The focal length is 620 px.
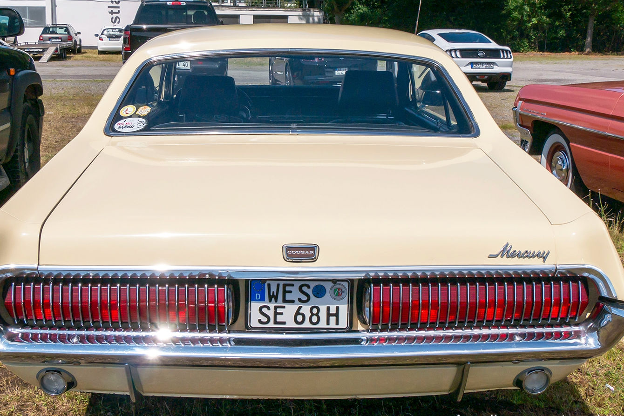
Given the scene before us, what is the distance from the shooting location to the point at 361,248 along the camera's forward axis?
1963 mm

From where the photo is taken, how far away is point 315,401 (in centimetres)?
286

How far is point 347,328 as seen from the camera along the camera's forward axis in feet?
6.81

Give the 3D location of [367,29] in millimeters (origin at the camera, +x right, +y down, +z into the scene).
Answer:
(316, -1025, 3583)

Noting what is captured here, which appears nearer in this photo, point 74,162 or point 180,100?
point 74,162

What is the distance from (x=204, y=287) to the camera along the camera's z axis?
200 centimetres

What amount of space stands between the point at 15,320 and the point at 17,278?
0.15 metres

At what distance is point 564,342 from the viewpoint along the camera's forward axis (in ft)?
6.89

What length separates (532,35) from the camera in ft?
126

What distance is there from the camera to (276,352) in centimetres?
199

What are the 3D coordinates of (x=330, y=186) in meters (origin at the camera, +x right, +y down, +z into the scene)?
(0.07, -0.08, 2.30)

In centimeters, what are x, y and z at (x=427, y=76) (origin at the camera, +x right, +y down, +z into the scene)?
(65, -75, 353)

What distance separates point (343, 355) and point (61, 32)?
100ft

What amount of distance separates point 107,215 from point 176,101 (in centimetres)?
132

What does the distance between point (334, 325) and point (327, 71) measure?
6.95 ft

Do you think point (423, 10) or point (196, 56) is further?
point (423, 10)

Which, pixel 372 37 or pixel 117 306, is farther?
pixel 372 37

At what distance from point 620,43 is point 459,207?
4186cm

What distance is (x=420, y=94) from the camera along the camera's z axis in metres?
3.78

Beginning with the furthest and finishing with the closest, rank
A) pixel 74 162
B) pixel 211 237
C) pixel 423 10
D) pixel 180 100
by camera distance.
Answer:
pixel 423 10
pixel 180 100
pixel 74 162
pixel 211 237

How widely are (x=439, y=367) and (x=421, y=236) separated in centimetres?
45

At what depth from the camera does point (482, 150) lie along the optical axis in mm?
2872

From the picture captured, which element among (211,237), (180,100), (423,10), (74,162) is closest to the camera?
(211,237)
